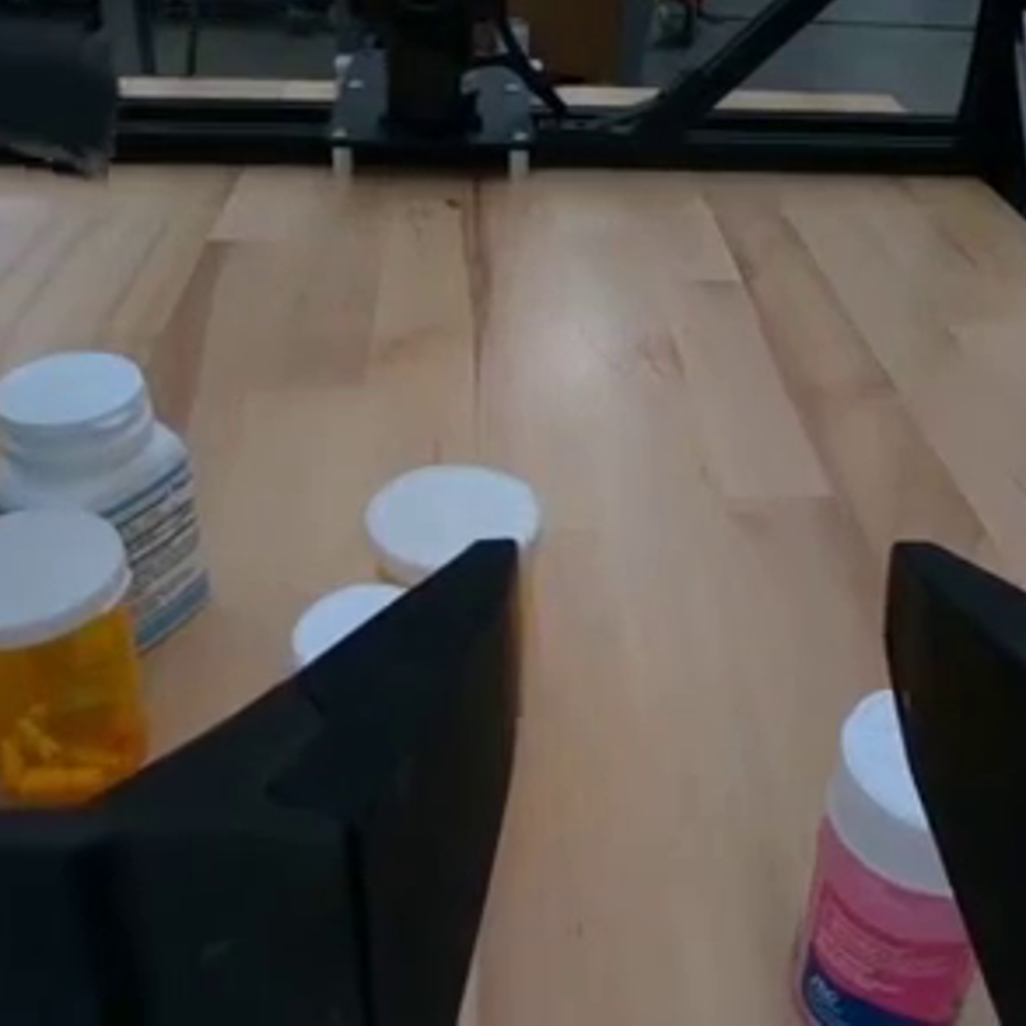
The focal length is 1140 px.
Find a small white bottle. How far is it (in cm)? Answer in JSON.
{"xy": [96, 460], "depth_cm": 30.2}
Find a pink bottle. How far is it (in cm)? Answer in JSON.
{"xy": [887, 968], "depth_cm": 23.1}
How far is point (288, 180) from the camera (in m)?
0.685
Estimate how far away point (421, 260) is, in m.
0.595
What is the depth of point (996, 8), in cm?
70.9
